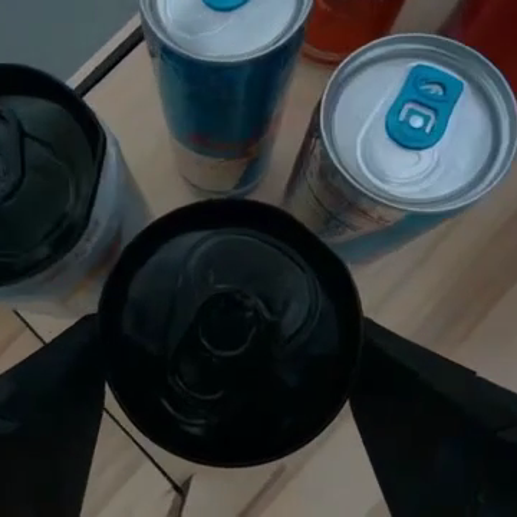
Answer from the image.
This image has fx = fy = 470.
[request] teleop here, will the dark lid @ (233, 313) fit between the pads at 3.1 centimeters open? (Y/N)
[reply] N
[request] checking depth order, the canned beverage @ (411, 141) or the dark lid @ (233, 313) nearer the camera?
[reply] The dark lid, it seems.
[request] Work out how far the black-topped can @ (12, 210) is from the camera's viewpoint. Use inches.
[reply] 4.0 inches or so.
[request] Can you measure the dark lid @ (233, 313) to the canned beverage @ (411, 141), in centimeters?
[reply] 6.8 centimeters or so.
